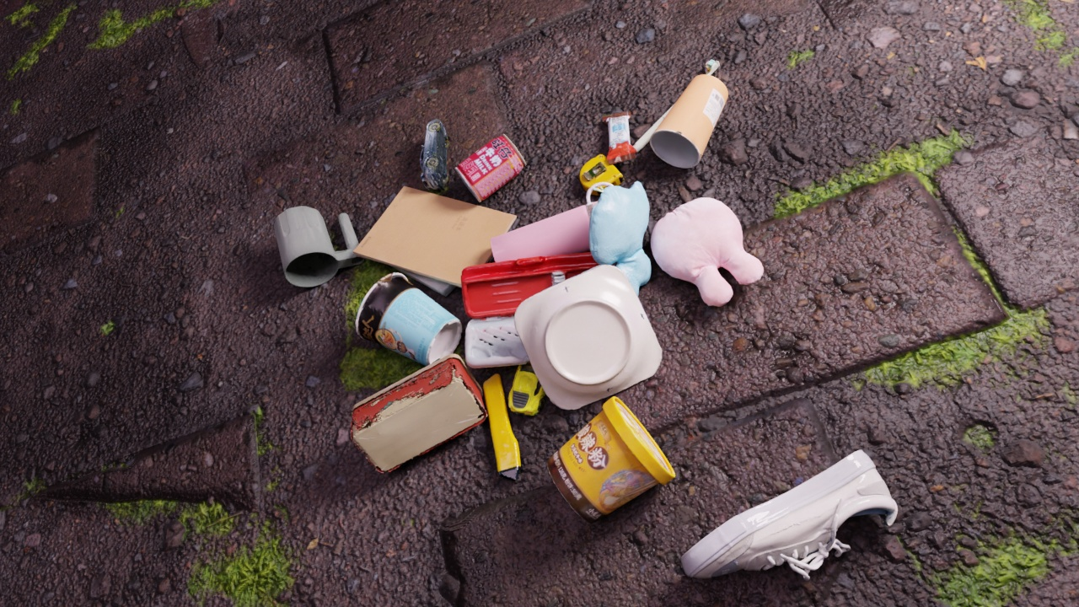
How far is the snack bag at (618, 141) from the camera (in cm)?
116.4
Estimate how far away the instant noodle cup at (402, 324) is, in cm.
109.4
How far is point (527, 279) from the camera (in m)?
1.02
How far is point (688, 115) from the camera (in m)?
1.08
